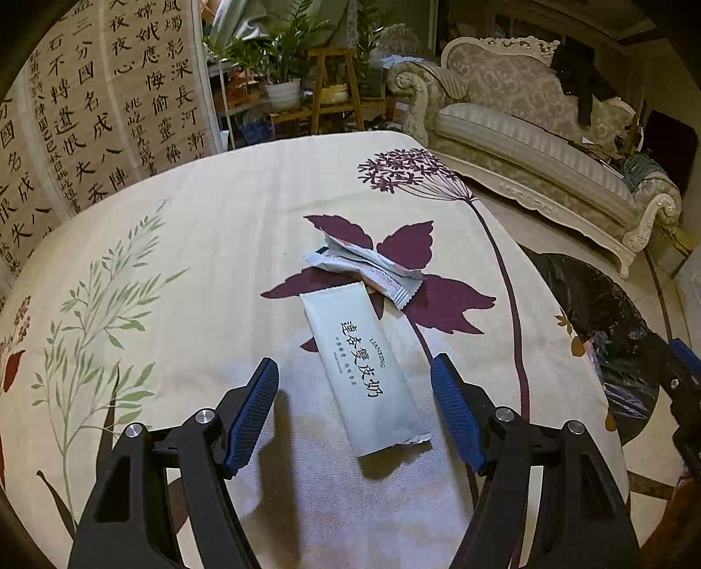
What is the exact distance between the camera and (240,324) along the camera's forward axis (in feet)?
0.470

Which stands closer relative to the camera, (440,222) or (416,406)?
(416,406)

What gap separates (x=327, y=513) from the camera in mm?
85

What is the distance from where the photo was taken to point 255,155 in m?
0.298

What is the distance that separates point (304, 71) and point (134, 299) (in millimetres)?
1279

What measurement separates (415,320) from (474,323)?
0.034 meters

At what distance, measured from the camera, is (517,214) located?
1279mm

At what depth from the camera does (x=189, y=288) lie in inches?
6.32

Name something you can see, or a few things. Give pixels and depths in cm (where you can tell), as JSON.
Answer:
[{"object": "crumpled grey-and-pink wrapper", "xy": [366, 269], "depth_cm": 15.3}, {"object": "flowered tablecloth", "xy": [210, 244], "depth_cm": 18.8}, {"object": "calligraphy screen", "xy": [88, 114]}, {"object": "long white wrapper", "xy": [363, 372], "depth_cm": 11.5}]

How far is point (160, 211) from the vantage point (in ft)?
0.757

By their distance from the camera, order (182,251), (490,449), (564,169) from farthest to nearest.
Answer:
(564,169) → (182,251) → (490,449)

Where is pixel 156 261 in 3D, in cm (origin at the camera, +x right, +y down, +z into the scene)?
(-16.6, -2.8, 18.0)

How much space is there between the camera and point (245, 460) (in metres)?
0.069

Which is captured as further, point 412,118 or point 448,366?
point 412,118

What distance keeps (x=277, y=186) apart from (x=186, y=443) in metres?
0.236

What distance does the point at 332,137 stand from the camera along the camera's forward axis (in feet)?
1.059

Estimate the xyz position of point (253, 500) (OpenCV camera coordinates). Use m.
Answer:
(-0.045, 0.091, 0.086)

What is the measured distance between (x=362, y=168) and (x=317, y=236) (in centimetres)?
11.8
